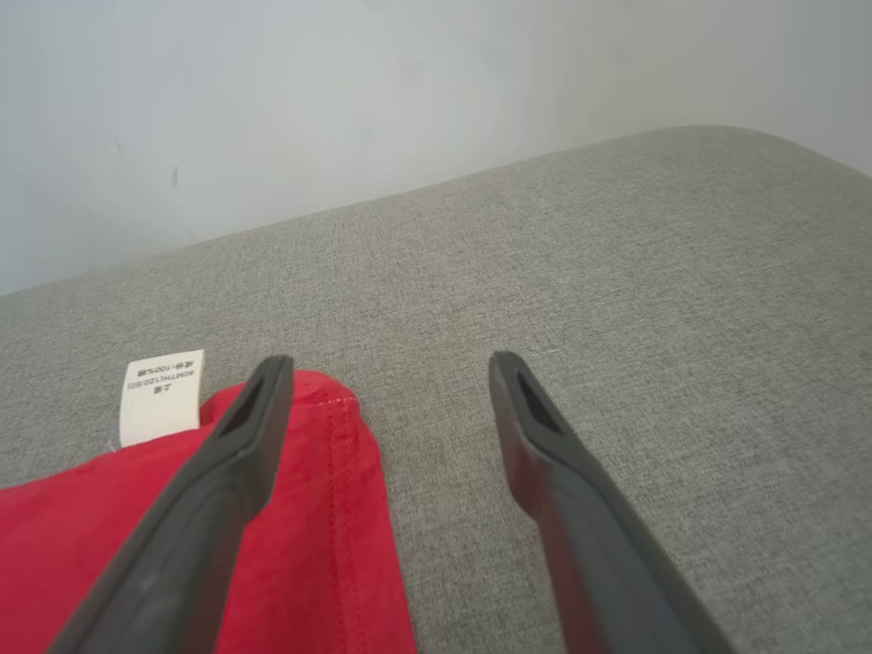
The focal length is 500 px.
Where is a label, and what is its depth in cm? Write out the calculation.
Location: (163, 395)
Endpoints: (120, 398), (199, 398)
Size in pixels = 199 - 120 = 79 px
Physical size ≈ 2.5 cm
Depth = focal length * physical size / size in pixels = 500 * 2.5 / 79 = 15.8 cm
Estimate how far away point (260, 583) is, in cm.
12.5
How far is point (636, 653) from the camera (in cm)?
5.3
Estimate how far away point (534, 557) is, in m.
0.127
